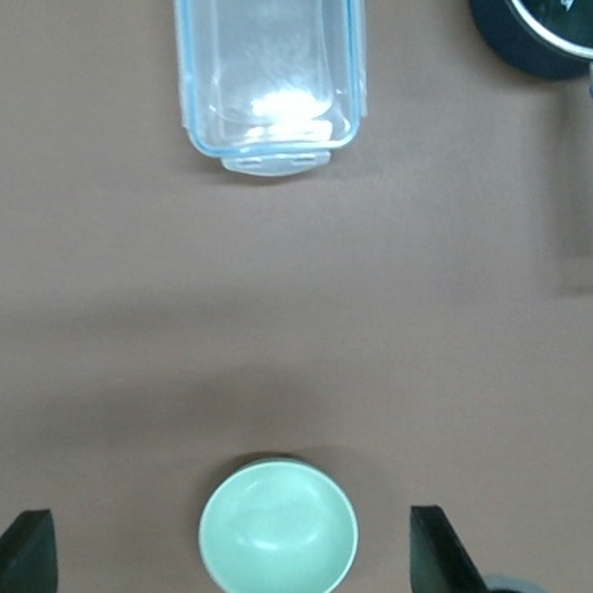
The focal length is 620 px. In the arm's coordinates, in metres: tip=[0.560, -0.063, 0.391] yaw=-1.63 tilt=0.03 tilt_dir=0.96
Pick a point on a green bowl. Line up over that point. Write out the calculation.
Green bowl: at (278, 527)
Spot straight below the gripper: (269, 319)
Gap right in the image ≈ 0.007 m
Gap up in the image ≈ -0.195 m
Image right, in the arm's axes = (cos(yaw), sin(yaw)) = (cos(-1.63), sin(-1.63)) = (-0.059, -0.998)
Image up, in the arm's axes = (-sin(yaw), cos(yaw)) = (0.998, -0.059)
Move = gap right · image right + gap up · image up = 0.007 · (-0.059, -0.998) + (-0.195) · (0.998, -0.059) = (-0.195, 0.005) m
New position = tip + move = (0.560, -0.063) + (-0.195, 0.005) = (0.365, -0.058) m
Length of the move = √((-0.195)² + 0.005²) = 0.195 m
Lined up before moving (within 0.02 m)? 0.195 ≥ 0.02, so no
